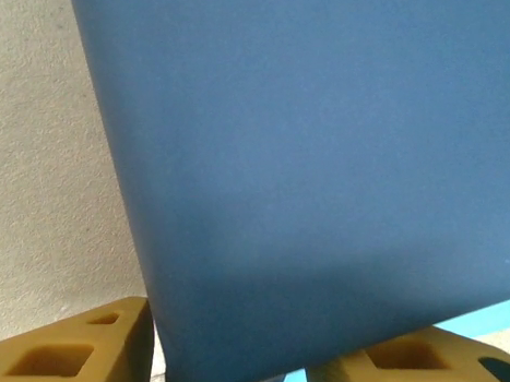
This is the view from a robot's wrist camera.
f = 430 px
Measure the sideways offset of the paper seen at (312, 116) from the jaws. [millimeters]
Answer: From here, 13mm right.
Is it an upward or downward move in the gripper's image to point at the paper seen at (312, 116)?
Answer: Up from the camera's view.
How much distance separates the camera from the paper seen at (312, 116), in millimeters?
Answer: I'd say 63mm.
